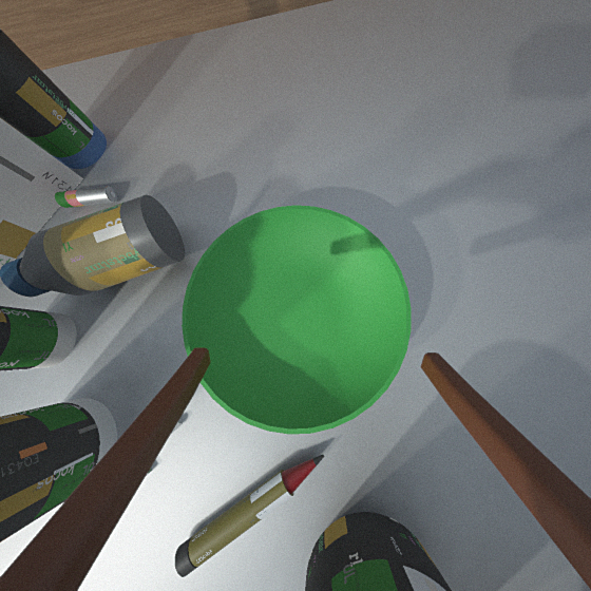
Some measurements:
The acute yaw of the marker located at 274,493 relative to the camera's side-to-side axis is 34°.
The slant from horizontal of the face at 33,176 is 90°.
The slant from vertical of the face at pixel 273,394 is 50°.
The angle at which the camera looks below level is 77°.
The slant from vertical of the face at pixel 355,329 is 65°.
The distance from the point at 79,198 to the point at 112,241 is 0.107 meters.
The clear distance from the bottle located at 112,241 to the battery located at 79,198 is 0.039 meters.
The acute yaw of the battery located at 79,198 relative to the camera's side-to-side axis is 4°.
